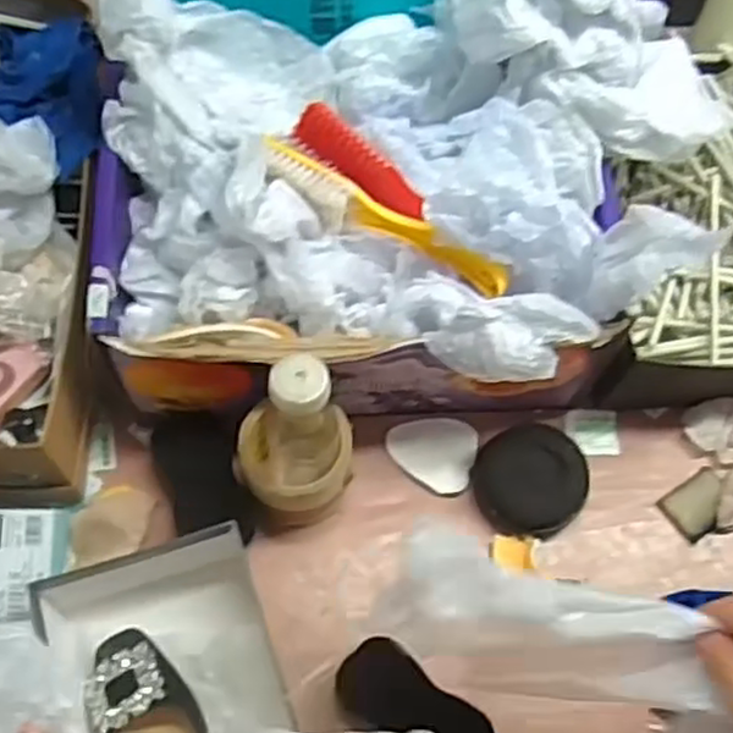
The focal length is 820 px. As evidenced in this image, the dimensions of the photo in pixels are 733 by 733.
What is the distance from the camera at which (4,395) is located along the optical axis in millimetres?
609

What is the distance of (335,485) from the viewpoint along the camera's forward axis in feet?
2.145

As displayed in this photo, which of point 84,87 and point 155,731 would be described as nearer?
point 155,731

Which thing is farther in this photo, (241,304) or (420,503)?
(420,503)

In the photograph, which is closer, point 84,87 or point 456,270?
point 456,270

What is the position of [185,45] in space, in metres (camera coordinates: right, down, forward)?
(-0.144, -0.247, 0.679)

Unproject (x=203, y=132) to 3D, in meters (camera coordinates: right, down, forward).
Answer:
(-0.133, -0.185, 0.689)

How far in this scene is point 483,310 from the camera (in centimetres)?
58.6

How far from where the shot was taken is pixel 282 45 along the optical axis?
70.2 centimetres

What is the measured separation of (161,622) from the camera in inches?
25.26

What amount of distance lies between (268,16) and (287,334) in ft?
0.863

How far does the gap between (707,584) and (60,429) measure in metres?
0.536

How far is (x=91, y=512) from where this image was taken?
0.661 meters

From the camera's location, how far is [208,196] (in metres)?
0.640

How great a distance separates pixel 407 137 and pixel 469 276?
0.404ft

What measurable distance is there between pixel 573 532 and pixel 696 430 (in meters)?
0.141

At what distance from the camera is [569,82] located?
0.656 meters

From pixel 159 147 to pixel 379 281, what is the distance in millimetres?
206

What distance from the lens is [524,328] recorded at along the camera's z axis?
58.2 cm

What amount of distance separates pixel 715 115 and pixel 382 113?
0.247 meters

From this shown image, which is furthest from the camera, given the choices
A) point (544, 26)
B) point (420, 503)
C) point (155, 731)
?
point (420, 503)

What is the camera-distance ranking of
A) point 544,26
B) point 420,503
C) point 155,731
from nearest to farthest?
point 155,731, point 544,26, point 420,503

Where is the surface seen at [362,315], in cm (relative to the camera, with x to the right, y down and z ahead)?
(-0.4, -3.7, 65.2)
